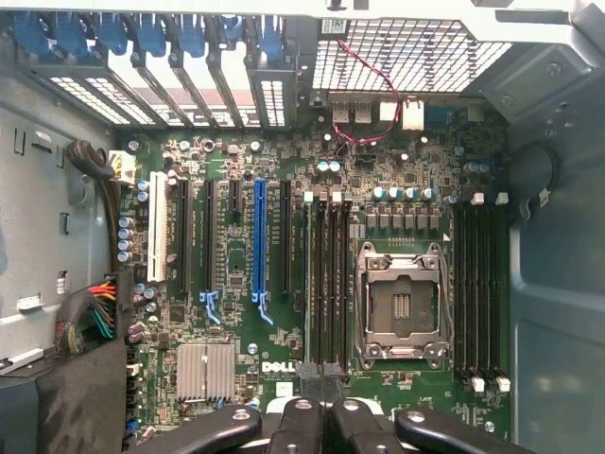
<question>please estimate depth for the spot at pixel (289, 88)
Report lengths in cm. Roughly is fine. Just the number.</question>
<answer>22</answer>
<question>How far are the spot at pixel (319, 156) and the spot at pixel (463, 269) from each other, in cm? Roughly is fine. Just the number.</question>
<answer>15</answer>
<question>Guess how far the spot at pixel (185, 394) is from the lens. Report lengths in cm. Roughly is fine. Just the number.</question>
<answer>29</answer>
<question>Please tell me the depth of the spot at pixel (530, 64) as seen from the camera. Report lengths in cm. Roughly is fine. Just the number.</question>
<answer>21</answer>
<question>what is distance of the spot at pixel (463, 269) to the camera
Report lengths in cm. Roughly is fine. Just the number.</question>
<answer>31</answer>
